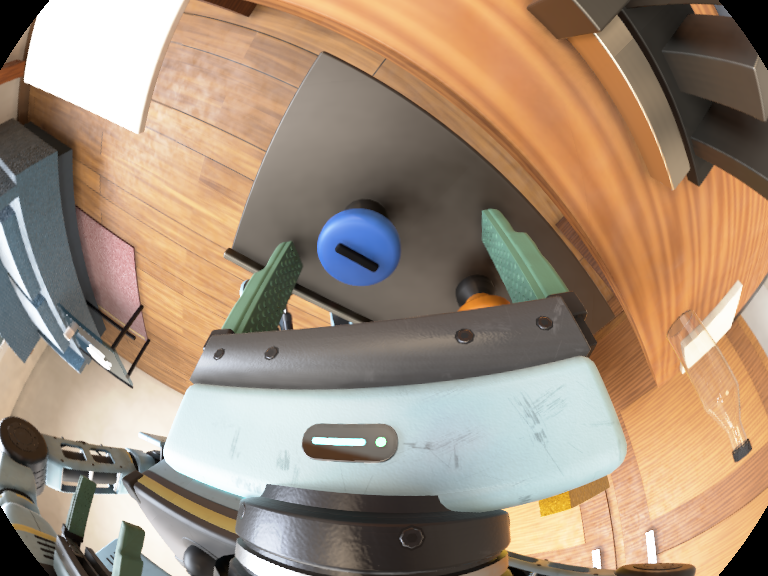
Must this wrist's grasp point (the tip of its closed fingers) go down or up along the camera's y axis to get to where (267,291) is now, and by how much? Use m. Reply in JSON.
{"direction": "down", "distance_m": 0.030}

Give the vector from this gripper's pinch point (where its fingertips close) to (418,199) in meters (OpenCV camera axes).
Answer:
(0.018, -0.020, -0.010)

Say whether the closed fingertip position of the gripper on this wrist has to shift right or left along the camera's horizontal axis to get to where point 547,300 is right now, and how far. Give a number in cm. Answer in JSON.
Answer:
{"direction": "right", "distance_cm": 4.2}

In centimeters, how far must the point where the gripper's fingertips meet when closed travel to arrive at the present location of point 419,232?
2.0

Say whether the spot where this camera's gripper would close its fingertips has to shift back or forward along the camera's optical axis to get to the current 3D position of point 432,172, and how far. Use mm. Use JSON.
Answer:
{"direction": "back", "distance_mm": 21}

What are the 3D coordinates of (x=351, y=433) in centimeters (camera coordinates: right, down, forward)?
(-0.6, 2.8, 4.5)

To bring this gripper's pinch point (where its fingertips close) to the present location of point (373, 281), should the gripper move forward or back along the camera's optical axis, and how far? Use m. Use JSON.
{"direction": "back", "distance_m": 0.019}

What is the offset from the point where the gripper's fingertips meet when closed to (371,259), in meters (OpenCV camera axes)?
(-0.007, 0.015, -0.028)

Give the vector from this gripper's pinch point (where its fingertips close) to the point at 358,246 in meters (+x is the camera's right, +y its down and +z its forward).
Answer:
(-0.013, 0.010, -0.032)

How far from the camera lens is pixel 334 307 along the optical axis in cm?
18.6

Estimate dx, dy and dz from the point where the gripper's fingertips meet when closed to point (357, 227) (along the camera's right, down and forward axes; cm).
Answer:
(-1.3, 0.3, -3.8)

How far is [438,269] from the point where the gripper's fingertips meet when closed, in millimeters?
43

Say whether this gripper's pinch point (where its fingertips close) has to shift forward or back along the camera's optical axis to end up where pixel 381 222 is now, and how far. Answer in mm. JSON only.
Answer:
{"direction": "back", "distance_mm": 38}

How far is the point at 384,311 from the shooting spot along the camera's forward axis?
7.71 inches

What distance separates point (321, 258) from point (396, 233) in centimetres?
3.7

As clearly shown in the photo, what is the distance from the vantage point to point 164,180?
2.756 ft

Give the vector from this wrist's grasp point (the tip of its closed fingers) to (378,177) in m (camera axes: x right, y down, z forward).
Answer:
(-0.004, -0.030, -0.018)

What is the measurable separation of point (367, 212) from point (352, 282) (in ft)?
0.120

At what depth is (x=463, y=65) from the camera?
10.7 cm

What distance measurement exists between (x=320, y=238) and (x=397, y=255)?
36 millimetres
